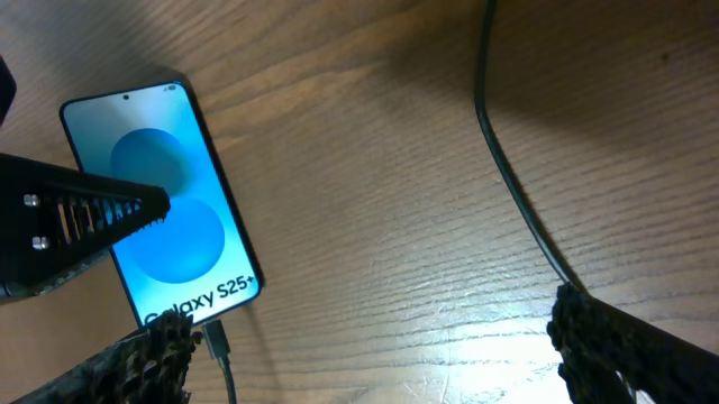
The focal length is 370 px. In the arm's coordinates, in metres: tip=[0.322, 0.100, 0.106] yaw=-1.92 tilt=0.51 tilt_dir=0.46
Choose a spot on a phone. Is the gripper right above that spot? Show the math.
Phone: at (136, 129)
Where the gripper would land: (436, 246)
Gap right in the image ≈ -0.183 m
Gap up in the image ≈ 0.068 m
Image right, in the arm's axes = (cos(yaw), sin(yaw)) = (cos(-1.92), sin(-1.92)) = (-0.342, -0.940)
Image up, in the arm's axes = (-sin(yaw), cos(yaw)) = (0.940, -0.342)
Move = gap right * image right + gap up * image up = -0.183 * (-0.342, -0.940) + 0.068 * (0.940, -0.342) = (0.127, 0.149) m
Target = tip + move = (0.322, 0.100) + (0.127, 0.149) = (0.449, 0.249) m
Length of the move = sqrt(0.127^2 + 0.149^2) = 0.196 m
Lined up (within 0.02 m)? 0.196 >= 0.02, so no
